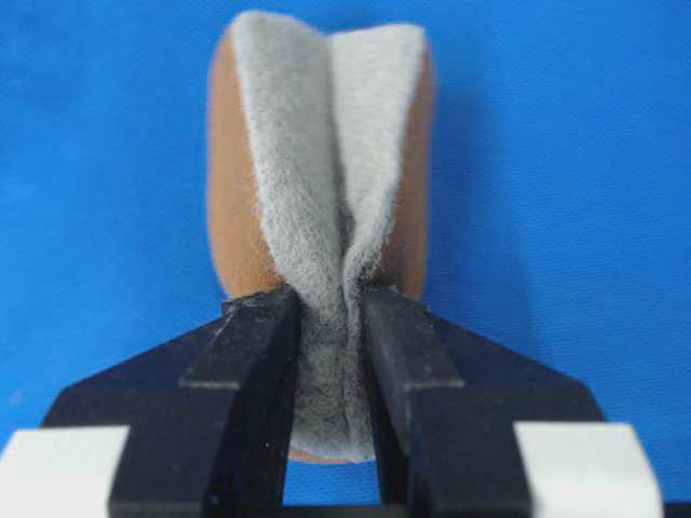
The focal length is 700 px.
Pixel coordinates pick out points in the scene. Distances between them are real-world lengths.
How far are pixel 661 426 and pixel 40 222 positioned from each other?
16.5 cm

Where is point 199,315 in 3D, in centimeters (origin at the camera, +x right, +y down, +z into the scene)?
(-3.6, 1.2, 17.8)

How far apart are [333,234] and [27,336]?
0.086m

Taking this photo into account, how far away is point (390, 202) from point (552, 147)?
54 millimetres

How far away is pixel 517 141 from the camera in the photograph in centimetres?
18.2

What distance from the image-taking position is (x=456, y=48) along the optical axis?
7.36 inches

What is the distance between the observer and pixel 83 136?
0.188 meters

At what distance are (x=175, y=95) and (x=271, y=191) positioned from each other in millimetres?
55

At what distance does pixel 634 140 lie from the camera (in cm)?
18.0

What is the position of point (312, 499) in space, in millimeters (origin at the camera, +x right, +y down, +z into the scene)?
(-7, 57, 174)

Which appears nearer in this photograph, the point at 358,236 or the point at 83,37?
the point at 358,236

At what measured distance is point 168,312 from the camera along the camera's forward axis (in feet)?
0.586

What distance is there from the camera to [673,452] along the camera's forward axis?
16.8cm

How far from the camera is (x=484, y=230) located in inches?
7.03

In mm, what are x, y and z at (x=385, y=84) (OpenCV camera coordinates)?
(10, -43, 163)

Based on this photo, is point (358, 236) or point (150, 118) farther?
point (150, 118)

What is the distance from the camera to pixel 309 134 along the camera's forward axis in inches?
6.27

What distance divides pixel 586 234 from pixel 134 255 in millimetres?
116

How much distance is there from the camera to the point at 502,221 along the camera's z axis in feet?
0.586

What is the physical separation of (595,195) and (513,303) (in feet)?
0.115

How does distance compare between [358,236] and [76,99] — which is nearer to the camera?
[358,236]
